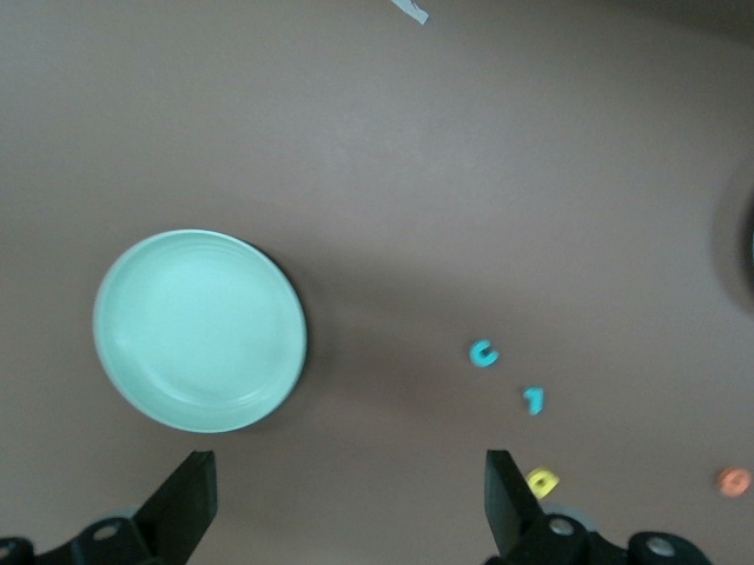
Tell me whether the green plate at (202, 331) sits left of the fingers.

yes

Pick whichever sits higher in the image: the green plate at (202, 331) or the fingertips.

the green plate at (202, 331)

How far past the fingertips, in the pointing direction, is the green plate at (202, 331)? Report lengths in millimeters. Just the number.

286

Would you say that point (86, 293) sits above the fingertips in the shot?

yes

